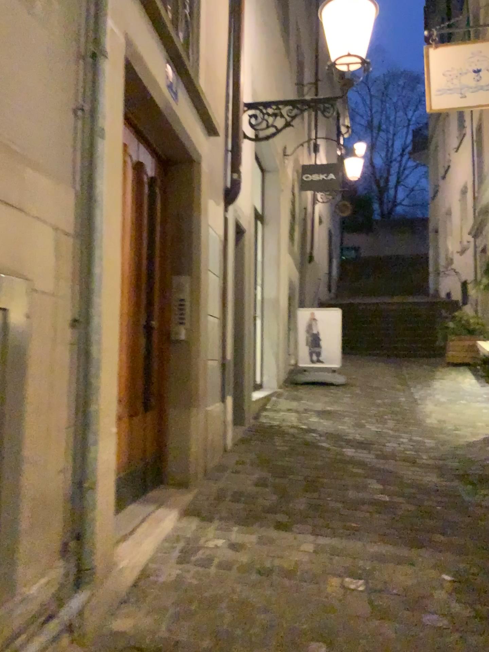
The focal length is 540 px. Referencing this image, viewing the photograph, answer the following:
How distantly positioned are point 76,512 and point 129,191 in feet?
5.56

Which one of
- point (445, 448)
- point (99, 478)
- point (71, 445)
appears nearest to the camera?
point (71, 445)

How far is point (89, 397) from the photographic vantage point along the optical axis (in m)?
1.88

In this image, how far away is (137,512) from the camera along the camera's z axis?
2.78 m

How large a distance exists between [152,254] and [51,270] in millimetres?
1691

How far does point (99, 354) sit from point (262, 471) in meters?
2.20

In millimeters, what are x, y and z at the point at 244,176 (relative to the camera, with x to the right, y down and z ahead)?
(9, -1272, 4824)

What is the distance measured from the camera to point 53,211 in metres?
1.68

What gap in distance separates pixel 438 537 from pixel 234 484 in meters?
1.29

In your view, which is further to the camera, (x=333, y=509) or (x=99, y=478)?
(x=333, y=509)

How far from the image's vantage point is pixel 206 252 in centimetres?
376

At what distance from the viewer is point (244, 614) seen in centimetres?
208

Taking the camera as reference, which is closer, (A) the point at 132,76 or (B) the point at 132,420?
(A) the point at 132,76

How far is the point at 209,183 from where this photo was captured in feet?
12.6

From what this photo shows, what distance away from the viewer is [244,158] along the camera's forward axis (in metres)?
4.75

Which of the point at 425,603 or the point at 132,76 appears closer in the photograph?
the point at 425,603

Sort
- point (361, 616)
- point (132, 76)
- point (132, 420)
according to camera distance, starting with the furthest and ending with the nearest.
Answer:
point (132, 420)
point (132, 76)
point (361, 616)

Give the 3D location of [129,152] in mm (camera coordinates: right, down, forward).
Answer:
(-602, -880, 2877)

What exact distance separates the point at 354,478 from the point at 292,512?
77cm

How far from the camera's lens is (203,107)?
12.2 feet

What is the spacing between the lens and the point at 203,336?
147 inches

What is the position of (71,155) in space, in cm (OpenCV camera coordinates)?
(-57, -55, 181)

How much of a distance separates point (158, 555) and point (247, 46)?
4023 mm
